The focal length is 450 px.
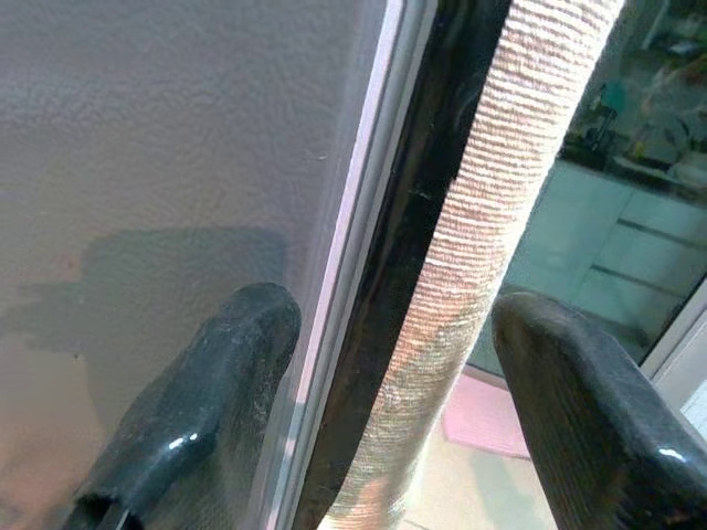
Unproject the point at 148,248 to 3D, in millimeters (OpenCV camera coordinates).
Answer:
(-56, -5, 121)

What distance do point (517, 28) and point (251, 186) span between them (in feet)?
0.209

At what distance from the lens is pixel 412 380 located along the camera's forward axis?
0.112m

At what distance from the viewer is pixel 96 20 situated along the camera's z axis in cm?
9.7

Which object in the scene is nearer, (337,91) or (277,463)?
(337,91)

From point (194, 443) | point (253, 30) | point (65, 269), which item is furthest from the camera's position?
point (65, 269)

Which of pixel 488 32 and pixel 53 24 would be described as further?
pixel 53 24

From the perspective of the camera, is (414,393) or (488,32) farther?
(414,393)

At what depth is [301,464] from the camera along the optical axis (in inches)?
5.31

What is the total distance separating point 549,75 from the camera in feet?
0.252

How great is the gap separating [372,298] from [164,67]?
68 millimetres

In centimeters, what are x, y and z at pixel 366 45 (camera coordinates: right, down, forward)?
(0.2, -4.1, 8.3)

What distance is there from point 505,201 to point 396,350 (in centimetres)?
4.3

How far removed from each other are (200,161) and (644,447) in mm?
100

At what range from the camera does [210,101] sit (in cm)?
9.8

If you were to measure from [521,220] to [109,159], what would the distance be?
0.324 feet

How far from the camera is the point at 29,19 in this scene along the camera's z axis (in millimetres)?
100

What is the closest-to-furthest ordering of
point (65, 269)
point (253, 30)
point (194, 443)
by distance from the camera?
point (194, 443) < point (253, 30) < point (65, 269)

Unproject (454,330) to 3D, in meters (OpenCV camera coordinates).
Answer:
(0.023, 0.015, 0.104)

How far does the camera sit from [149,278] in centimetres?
12.6

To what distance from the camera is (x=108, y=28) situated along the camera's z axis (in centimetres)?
9.7

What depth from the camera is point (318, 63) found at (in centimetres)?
8.8

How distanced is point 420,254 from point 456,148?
0.075 feet
